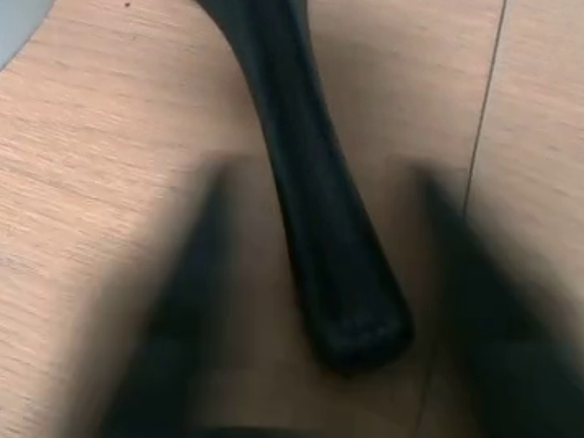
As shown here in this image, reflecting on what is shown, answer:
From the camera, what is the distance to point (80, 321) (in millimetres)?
145

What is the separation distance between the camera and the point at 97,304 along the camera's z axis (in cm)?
14.7

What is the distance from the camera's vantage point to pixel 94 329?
0.14 m

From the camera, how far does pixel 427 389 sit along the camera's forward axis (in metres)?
0.14
